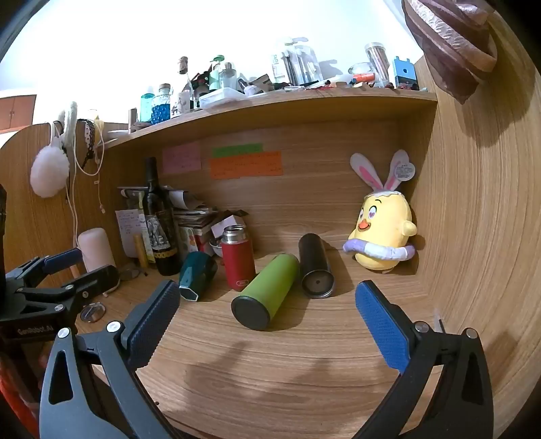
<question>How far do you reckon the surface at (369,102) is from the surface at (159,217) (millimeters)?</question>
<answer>499 millimeters</answer>
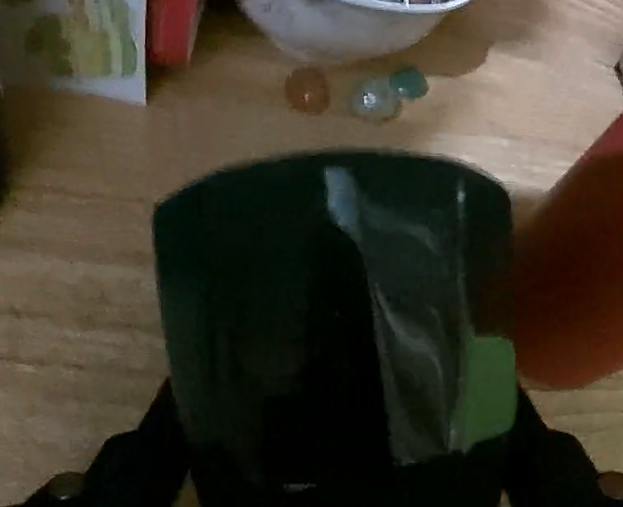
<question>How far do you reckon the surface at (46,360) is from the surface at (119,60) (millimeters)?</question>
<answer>99 millimeters</answer>
